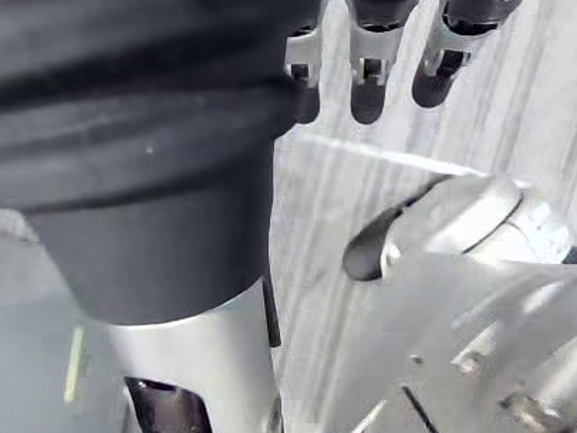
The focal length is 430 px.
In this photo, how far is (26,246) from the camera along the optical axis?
658 millimetres

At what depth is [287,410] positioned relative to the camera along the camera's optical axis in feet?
1.903

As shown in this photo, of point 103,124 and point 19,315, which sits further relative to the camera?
point 19,315

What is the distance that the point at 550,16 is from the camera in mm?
500

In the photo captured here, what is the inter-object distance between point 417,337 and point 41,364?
0.421m

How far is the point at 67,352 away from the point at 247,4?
0.521 m

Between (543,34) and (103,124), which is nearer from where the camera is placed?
(103,124)

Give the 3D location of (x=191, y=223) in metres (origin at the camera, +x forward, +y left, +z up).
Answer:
(0.059, 0.013, -0.001)

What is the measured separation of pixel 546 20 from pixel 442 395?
1.767 ft

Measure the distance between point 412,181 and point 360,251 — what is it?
113 millimetres

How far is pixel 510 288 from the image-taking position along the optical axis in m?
0.145

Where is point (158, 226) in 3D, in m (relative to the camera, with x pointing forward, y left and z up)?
(0.058, 0.017, -0.001)

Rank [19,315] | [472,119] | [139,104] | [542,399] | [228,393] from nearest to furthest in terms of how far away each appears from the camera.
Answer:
[139,104] < [228,393] < [542,399] < [19,315] < [472,119]

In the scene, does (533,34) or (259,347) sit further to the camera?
(533,34)

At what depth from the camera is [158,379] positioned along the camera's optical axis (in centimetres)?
6.8

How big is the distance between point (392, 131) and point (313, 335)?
290 millimetres

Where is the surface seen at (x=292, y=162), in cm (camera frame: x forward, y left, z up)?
(58.9, -0.6, 7.5)

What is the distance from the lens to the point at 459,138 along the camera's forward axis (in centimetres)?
52.4

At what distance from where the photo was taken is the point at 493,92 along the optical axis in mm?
514

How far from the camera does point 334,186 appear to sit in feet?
1.870

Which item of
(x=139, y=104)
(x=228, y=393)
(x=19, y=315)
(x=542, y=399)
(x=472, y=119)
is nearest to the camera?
(x=139, y=104)

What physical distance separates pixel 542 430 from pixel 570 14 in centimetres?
56.5

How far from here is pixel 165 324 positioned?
65mm
